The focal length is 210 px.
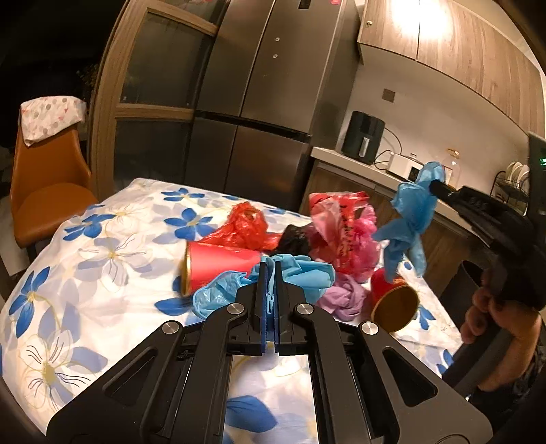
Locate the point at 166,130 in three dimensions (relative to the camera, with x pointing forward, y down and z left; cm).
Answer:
(104.5, -51.2, 62.1)

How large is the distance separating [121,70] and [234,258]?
40.95 inches

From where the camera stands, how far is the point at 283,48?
0.73 m

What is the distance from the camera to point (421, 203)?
190 mm

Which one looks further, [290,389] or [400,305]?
[400,305]

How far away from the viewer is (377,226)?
913mm

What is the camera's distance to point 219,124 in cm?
101.3

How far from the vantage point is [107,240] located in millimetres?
226

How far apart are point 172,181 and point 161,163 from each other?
0.17m

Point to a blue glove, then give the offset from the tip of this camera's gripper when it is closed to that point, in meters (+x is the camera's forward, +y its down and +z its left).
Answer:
(300, 277), offset (-0.003, 0.003, -0.019)

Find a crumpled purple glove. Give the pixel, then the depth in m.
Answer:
(345,297), 0.234 m

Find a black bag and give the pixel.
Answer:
[293, 237]

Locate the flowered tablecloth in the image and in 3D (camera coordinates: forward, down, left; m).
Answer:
(102, 259), at (0.194, 0.053, 0.213)

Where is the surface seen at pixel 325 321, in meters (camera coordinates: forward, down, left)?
(0.070, 0.040, -0.021)

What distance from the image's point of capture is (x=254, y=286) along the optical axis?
101mm

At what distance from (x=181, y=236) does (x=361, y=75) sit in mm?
1592

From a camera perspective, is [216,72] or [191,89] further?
[191,89]

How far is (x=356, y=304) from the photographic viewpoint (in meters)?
0.23

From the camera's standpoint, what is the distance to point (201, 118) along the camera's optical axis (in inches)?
41.92

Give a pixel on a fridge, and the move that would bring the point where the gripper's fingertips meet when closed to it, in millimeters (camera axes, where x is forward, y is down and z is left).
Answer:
[259,113], offset (759, -523, 55)

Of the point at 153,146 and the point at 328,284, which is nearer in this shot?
the point at 328,284

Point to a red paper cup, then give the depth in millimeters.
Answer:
(218, 264), 201 millimeters

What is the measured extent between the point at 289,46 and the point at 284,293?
103.6 centimetres
